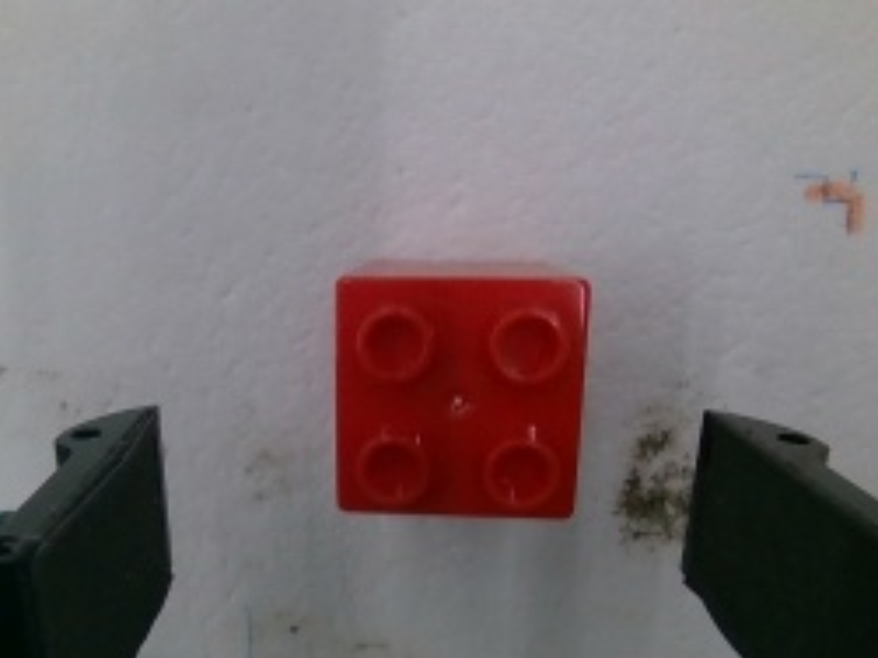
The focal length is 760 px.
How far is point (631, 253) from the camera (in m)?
0.12
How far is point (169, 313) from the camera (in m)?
0.14
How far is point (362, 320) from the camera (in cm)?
9.0
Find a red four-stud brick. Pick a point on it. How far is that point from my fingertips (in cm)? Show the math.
Where the fingertips would meet: at (422, 463), depth ≈ 11.2 cm
Red four-stud brick: at (463, 390), depth ≈ 9.2 cm
Ahead = object depth − fingertip depth = 9.2 − 11.2 = -2.0 cm
Right of the fingertips ≈ 0.3 cm
Down from the fingertips ≈ -1.0 cm
Distance = √(ahead² + right² + down²) = √((-2.0)² + 0.3² + (-1.0)²) = 2.3 cm
